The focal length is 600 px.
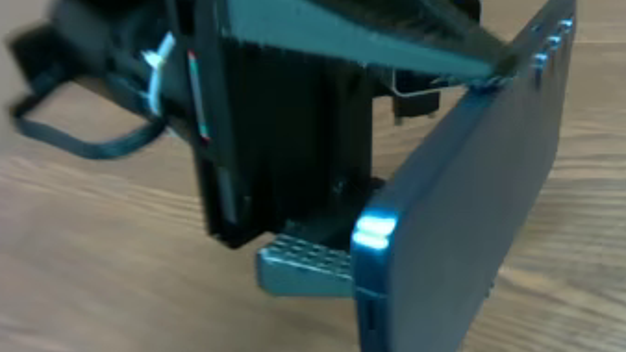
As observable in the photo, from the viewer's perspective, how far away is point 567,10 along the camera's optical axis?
0.20 m

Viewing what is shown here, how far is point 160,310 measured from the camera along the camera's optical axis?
51.2 centimetres

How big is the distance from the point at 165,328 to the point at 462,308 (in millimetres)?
375

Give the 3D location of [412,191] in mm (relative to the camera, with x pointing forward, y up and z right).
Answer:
(121, -3, 20)

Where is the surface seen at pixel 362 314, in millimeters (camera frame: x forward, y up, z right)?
(123, -28, 10)

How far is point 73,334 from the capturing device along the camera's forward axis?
54.5cm

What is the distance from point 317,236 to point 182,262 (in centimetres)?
33.5

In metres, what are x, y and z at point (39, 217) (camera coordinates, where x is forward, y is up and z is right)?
(0.688, -0.045, -0.281)

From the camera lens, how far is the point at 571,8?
0.671ft

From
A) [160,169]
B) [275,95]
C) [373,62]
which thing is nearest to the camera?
[373,62]

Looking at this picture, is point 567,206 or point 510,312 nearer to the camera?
point 510,312

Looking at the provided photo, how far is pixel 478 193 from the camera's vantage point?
152 millimetres

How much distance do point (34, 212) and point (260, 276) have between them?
1.816 ft

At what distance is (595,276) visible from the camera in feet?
1.12

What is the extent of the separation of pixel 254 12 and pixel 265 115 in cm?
4.3

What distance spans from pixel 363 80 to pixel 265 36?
6.9 centimetres

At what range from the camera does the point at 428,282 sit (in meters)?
0.14

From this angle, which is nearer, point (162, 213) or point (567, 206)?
point (567, 206)

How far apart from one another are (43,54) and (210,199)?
0.10 m

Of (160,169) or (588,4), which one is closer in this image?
(588,4)

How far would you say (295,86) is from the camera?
21.1 cm

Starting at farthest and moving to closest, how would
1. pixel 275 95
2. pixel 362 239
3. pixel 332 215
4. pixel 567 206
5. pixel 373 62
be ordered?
pixel 567 206
pixel 332 215
pixel 275 95
pixel 373 62
pixel 362 239

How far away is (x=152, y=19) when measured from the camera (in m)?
0.23
